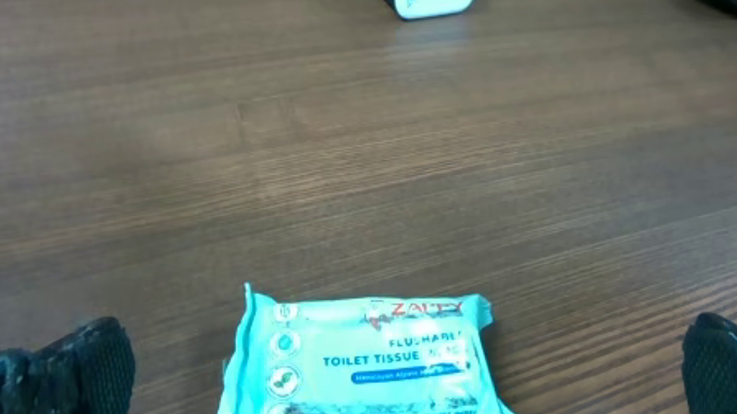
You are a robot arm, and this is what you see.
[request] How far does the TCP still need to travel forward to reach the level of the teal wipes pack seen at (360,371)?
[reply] 8.7 cm
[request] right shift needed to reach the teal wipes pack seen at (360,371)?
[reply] No
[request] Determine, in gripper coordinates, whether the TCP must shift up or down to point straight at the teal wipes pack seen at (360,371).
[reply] Down
